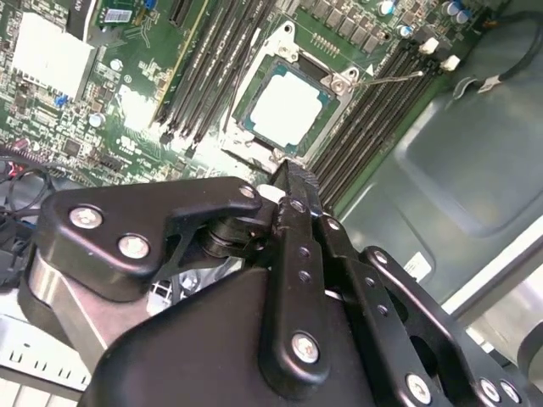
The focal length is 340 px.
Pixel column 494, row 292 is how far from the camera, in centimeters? Estimated at 14.7 cm.
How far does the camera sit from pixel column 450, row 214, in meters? Close to 0.190 m.
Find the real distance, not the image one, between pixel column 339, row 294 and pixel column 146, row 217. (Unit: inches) Around 2.3 in, point to point.
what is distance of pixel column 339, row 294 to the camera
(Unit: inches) It's about 3.8 in away.
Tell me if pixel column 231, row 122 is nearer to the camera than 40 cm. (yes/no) yes
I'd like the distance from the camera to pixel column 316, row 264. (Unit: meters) Looks like 0.092 m.
